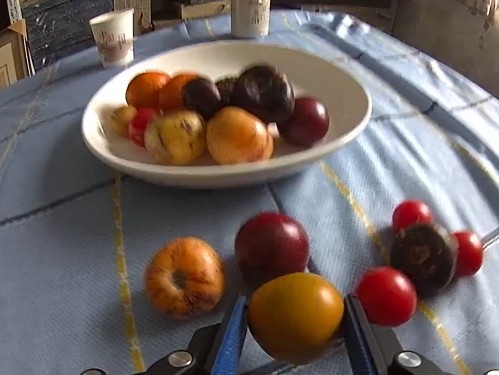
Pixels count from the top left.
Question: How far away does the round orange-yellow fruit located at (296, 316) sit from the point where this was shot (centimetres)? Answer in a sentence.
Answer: The round orange-yellow fruit located at (296, 316) is at a depth of 10.1 cm.

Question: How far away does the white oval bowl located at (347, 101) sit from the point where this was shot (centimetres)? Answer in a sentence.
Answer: The white oval bowl located at (347, 101) is at a depth of 25.7 cm.

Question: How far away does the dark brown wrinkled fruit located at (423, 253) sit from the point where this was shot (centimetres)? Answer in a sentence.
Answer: The dark brown wrinkled fruit located at (423, 253) is at a depth of 15.4 cm.

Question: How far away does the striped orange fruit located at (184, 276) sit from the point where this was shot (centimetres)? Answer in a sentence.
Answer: The striped orange fruit located at (184, 276) is at a depth of 13.0 cm.

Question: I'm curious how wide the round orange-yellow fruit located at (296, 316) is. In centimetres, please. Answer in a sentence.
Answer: The real width of the round orange-yellow fruit located at (296, 316) is roughly 3.6 cm.

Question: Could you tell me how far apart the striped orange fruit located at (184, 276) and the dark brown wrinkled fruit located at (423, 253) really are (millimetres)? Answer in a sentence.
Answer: A straight line from the striped orange fruit located at (184, 276) to the dark brown wrinkled fruit located at (423, 253) would be 123 mm long.

